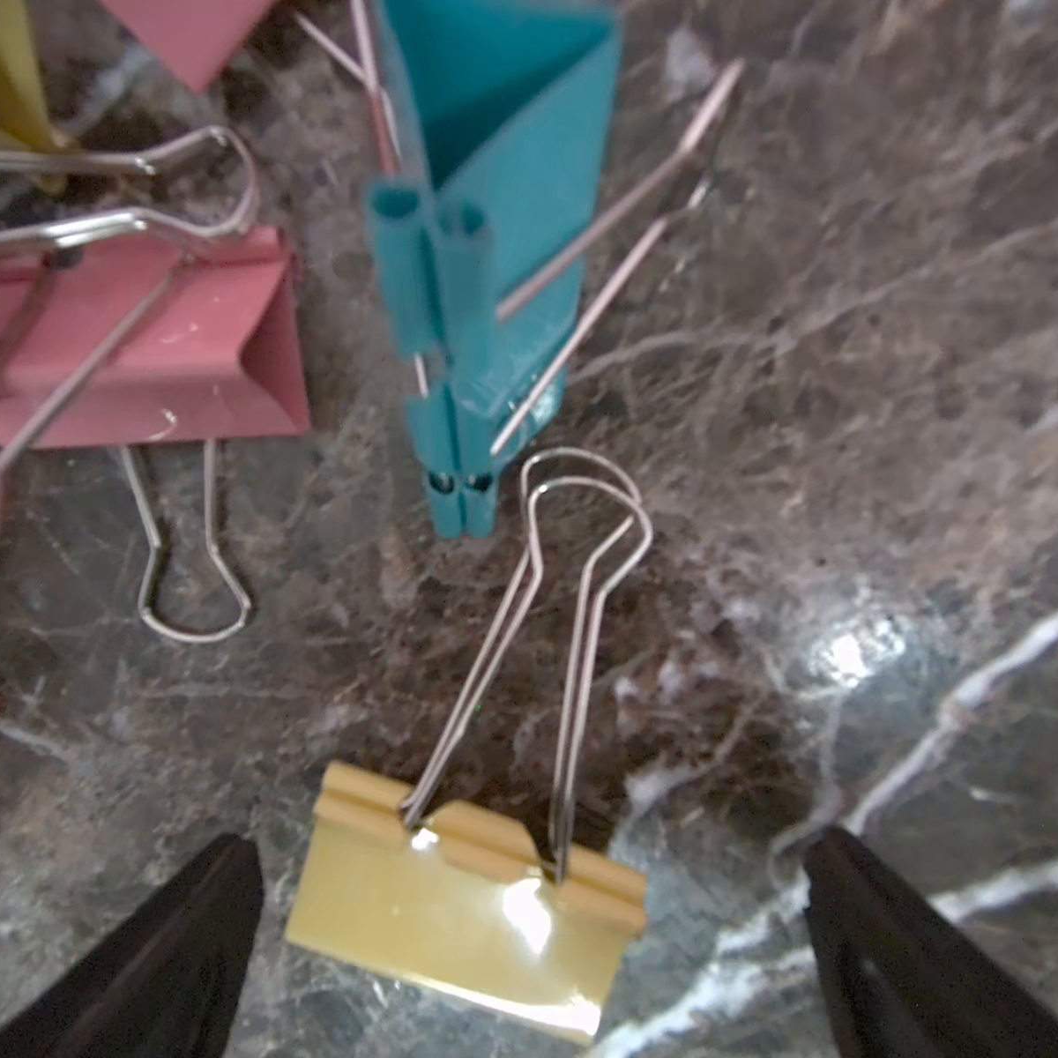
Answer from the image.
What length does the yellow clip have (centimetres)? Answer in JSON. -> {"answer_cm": 5.0}
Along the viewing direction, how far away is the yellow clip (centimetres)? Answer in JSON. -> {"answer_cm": 8.9}
